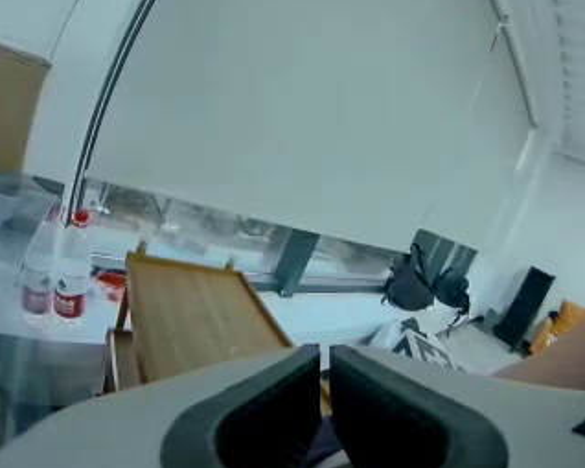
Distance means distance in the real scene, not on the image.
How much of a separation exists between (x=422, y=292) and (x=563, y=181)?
3.070 metres

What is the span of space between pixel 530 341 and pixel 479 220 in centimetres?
188.2

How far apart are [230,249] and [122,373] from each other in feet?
2.984

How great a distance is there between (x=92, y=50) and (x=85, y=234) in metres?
0.410

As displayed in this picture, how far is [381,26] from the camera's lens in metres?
0.926

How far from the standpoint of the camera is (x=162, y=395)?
0.231 ft

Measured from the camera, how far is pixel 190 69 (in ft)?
2.254

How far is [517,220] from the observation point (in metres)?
2.677

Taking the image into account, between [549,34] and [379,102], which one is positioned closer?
[379,102]

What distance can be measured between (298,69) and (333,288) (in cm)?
116.9

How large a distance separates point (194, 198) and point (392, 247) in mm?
1213

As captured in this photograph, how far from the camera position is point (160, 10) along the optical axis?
1.873 feet

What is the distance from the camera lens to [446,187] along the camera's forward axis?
1.732 m

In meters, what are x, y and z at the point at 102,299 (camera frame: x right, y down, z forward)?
(-0.583, 0.208, 0.774)

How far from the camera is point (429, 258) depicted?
7.619 feet

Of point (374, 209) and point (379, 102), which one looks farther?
point (374, 209)

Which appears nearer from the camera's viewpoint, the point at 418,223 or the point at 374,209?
the point at 374,209

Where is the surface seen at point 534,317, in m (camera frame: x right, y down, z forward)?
(2.943, 1.119, 2.675)

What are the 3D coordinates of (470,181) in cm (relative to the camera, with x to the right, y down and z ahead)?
(141.8, -40.3, 193.6)

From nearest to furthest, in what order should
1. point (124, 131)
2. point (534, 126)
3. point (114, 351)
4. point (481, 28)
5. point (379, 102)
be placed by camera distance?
point (114, 351) < point (124, 131) < point (379, 102) < point (481, 28) < point (534, 126)

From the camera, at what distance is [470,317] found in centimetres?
307.4

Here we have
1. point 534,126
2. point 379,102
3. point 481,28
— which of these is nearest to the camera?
point 379,102

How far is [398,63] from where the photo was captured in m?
1.053
